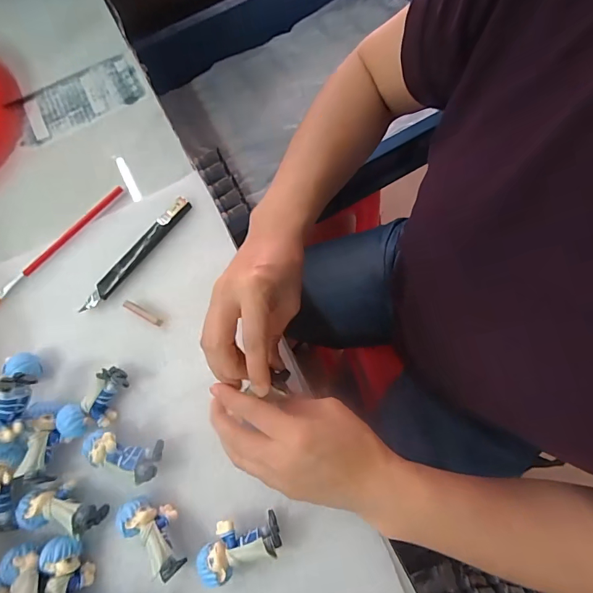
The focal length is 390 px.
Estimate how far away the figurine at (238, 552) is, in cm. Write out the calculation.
Edges: (196, 568), (279, 526)
Real size parallel to the image plane ≈ 6.8 cm
Apparent size = √((279 - 196)² + (568 - 526)²) = 93 px
Depth = focal length × real size / apparent size = 390 × 6.8 / 93 = 28.5 cm
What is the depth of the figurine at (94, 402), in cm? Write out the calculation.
Edges: (60, 439), (127, 374)
Real size parallel to the image plane ≈ 7.9 cm
Apparent size = √((127 - 60)² + (439 - 374)²) = 93 px
Depth = focal length × real size / apparent size = 390 × 7.9 / 93 = 33.1 cm
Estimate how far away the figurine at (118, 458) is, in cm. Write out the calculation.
Edges: (82, 447), (160, 460)
Real size parallel to the image plane ≈ 6.3 cm
Apparent size = √((160 - 82)² + (460 - 447)²) = 79 px
Depth = focal length × real size / apparent size = 390 × 6.3 / 79 = 31.1 cm
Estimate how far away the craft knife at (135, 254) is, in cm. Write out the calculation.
Edges: (187, 200), (82, 312)
Real size parallel to the image plane ≈ 14.6 cm
Apparent size = √((187 - 82)² + (312 - 200)²) = 154 px
Depth = focal length × real size / apparent size = 390 × 14.6 / 154 = 37.0 cm
